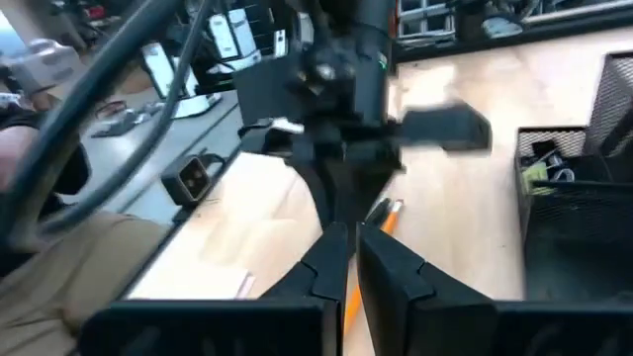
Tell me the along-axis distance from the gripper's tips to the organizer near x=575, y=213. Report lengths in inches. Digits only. 3.9
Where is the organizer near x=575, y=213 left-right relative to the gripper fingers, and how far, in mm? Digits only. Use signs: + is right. 167
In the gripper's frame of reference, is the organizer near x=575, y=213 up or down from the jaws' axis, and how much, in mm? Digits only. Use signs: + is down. 43
